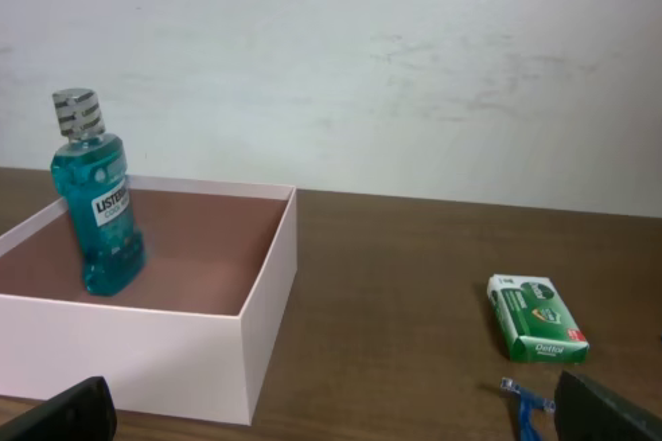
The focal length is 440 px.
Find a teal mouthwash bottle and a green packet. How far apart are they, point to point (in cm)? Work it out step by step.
Teal mouthwash bottle: at (89, 162), depth ≈ 34.0 cm
Green packet: at (540, 330), depth ≈ 34.0 cm
Gap across the image ≈ 37.7 cm
Depth gap = 34.0 - 34.0 = 0.0 cm
Straight-line distance = √(gap across the image² + depth gap²) = √(37.7² + 0.0²) = 37.7 cm
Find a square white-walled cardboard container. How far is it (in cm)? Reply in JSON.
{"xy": [182, 362], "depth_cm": 25.9}
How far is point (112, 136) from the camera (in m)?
0.362
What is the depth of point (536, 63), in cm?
51.8
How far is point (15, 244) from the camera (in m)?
0.312
